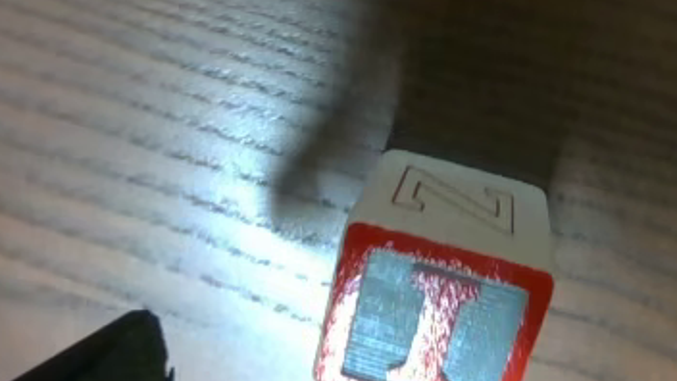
> Say how far the tool tip is from the red letter-I wooden cube.
0.018 m
